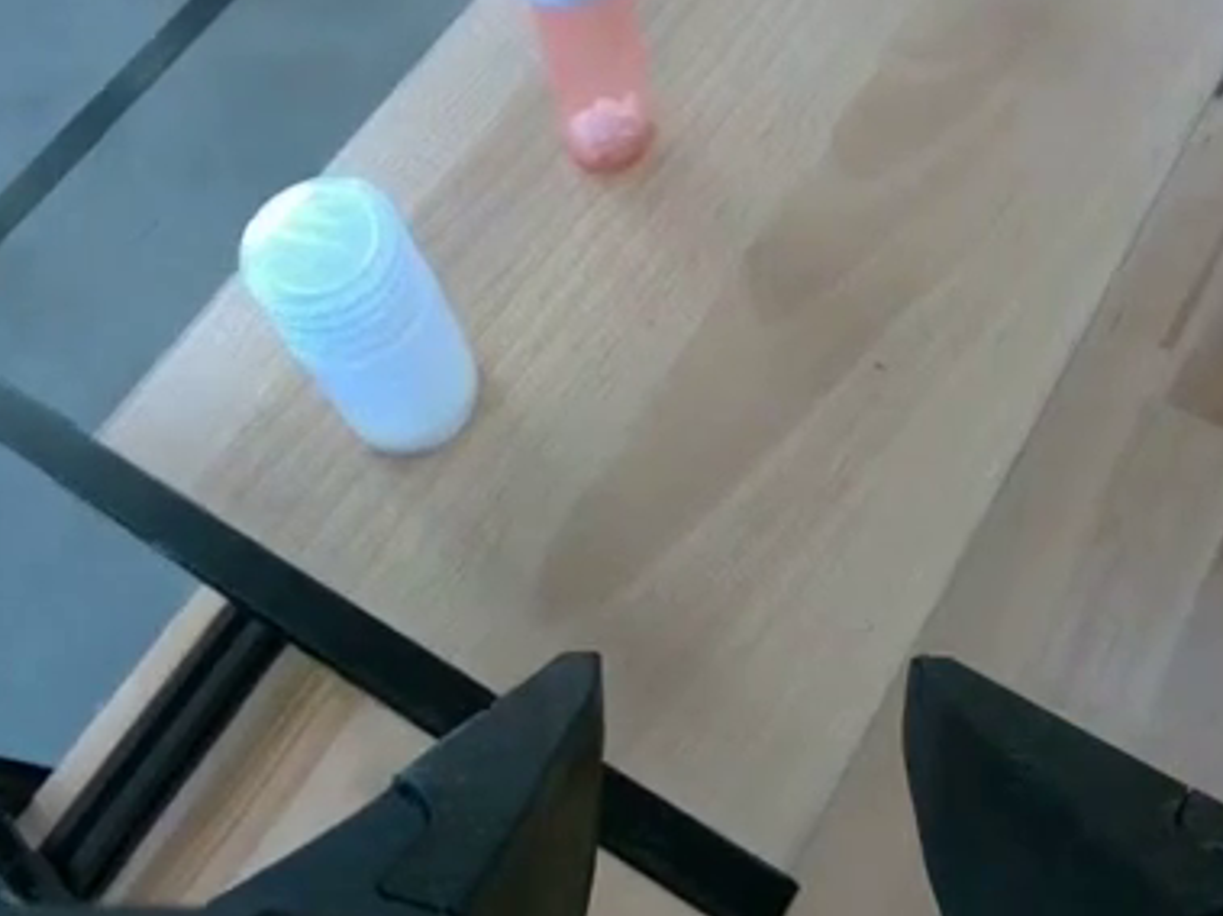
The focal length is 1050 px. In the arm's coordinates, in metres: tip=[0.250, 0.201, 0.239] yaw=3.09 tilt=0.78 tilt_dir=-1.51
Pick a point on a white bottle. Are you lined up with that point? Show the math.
White bottle: at (337, 275)
Spot straight below the gripper: (788, 842)
Offset right in the picture ≈ -0.081 m
Offset up in the picture ≈ 0.098 m
Picture right, in the arm's axes = (cos(yaw), sin(yaw)) = (cos(3.09), sin(3.09)) = (-0.999, 0.052)
Picture up, in the arm's axes = (-sin(yaw), cos(yaw)) = (-0.052, -0.999)
Move = offset right * picture right + offset up * picture up = -0.081 * (-0.999, 0.052) + 0.098 * (-0.052, -0.999) = (0.076, -0.102) m
New position = tip + move = (0.250, 0.201) + (0.076, -0.102) = (0.326, 0.099) m
Length of the move = sqrt(0.076^2 + (-0.102)^2) = 0.127 m
Lined up (within 0.02 m)? 0.127 >= 0.02, so no
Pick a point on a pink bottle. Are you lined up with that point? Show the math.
Pink bottle: at (611, 114)
Spot straight below the gripper: (788, 842)
Offset right in the picture ≈ -0.037 m
Offset up in the picture ≈ 0.175 m
Picture right, in the arm's axes = (cos(yaw), sin(yaw)) = (cos(3.09), sin(3.09)) = (-0.999, 0.052)
Picture up, in the arm's axes = (-sin(yaw), cos(yaw)) = (-0.052, -0.999)
Move = offset right * picture right + offset up * picture up = -0.037 * (-0.999, 0.052) + 0.175 * (-0.052, -0.999) = (0.028, -0.177) m
New position = tip + move = (0.250, 0.201) + (0.028, -0.177) = (0.278, 0.024) m
Length of the move = sqrt(0.028^2 + (-0.177)^2) = 0.179 m
Lined up (within 0.02 m)? 0.179 >= 0.02, so no
